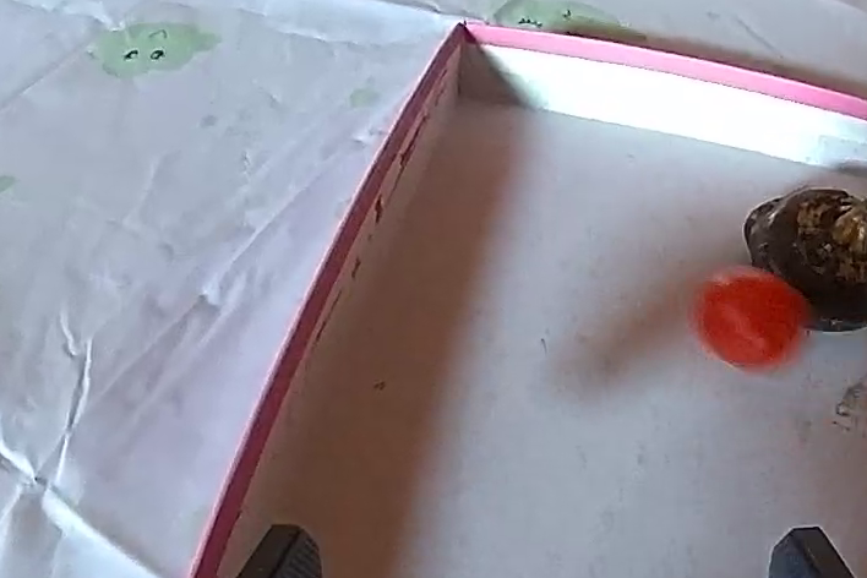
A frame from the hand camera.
What would you say the width of the red tomato @ [748, 315] is, in inches?
Something like 1.2 inches.
How far away from the viewer does the red tomato @ [748, 315] sit, in inches?
Looks like 7.5 inches.
Distance of the dark wrinkled fruit from the lens, in inches?
7.9 inches or so.
